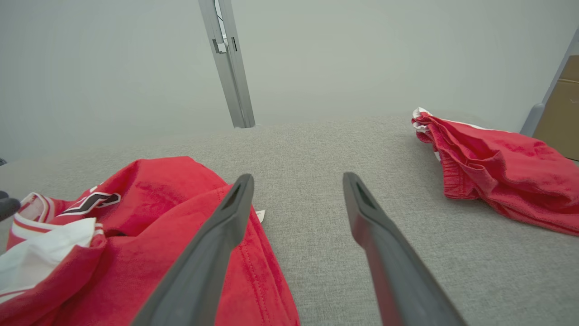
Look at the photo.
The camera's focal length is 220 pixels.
1. Point to any garment.
x=149, y=198
2. Give me the depth of pixel x=391, y=82. (in meters)
0.665 metres
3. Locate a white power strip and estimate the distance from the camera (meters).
Not in frame
